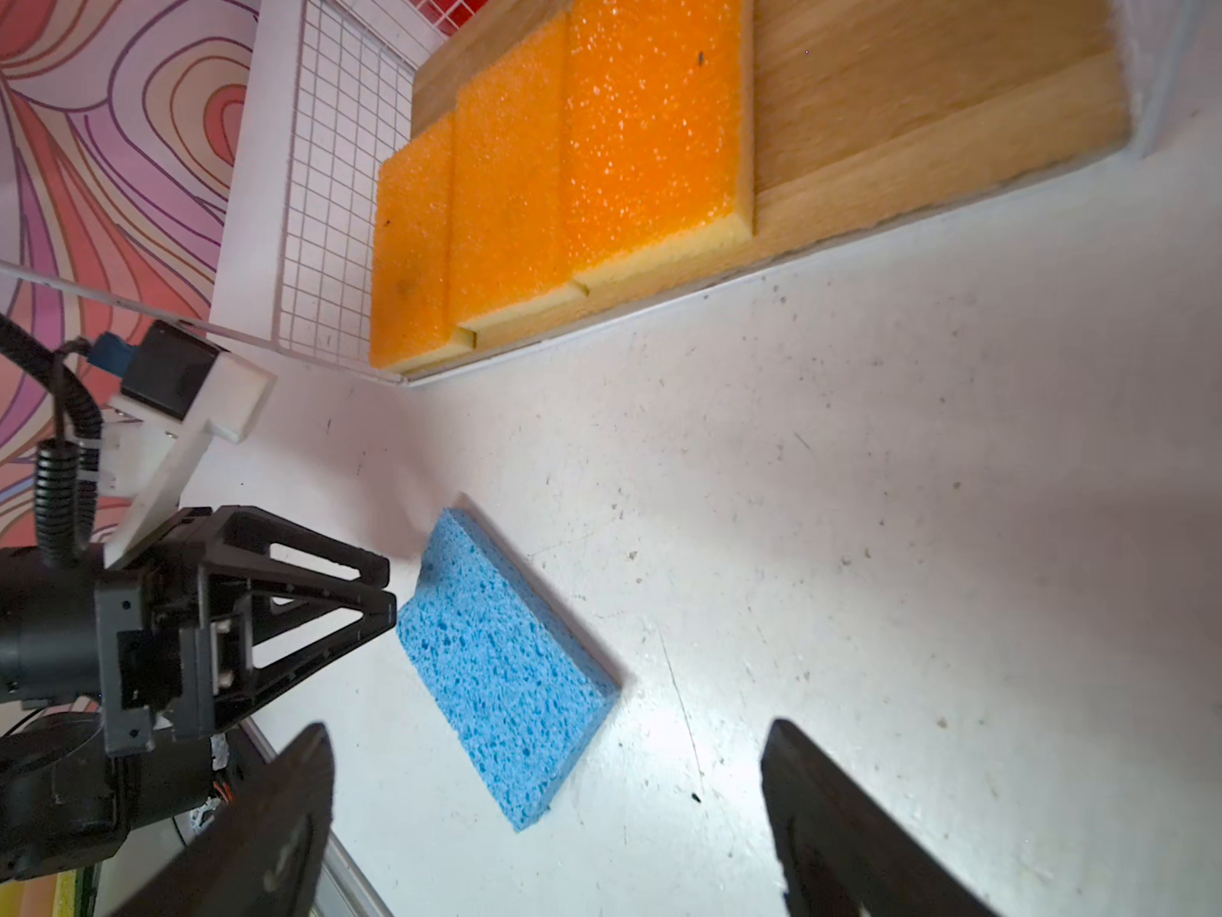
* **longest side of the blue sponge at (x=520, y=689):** 0.113 m
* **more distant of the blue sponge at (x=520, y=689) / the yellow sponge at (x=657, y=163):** the blue sponge
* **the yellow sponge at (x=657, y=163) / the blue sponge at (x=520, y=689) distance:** 0.200 m
